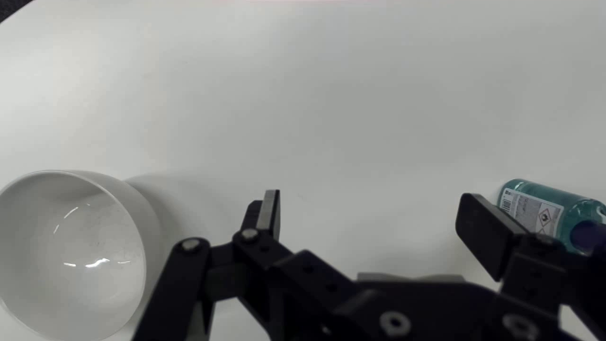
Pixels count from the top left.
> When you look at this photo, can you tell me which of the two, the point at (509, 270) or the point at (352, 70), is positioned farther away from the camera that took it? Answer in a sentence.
Of the point at (509, 270) and the point at (352, 70), the more distant from the viewpoint is the point at (352, 70).
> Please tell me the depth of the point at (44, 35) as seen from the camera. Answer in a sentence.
The distance between the camera and the point at (44, 35) comes out to 33.6 cm.
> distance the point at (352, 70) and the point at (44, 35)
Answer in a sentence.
The 3D distance between the point at (352, 70) and the point at (44, 35) comes to 31.8 cm.
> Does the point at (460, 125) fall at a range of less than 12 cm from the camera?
No
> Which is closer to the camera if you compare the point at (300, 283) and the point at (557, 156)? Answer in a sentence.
Comparing the point at (300, 283) and the point at (557, 156), the smaller distance from the camera belongs to the point at (300, 283).
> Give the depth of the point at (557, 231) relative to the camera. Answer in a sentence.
Along the camera's viewing axis, the point at (557, 231) is 22.3 cm out.
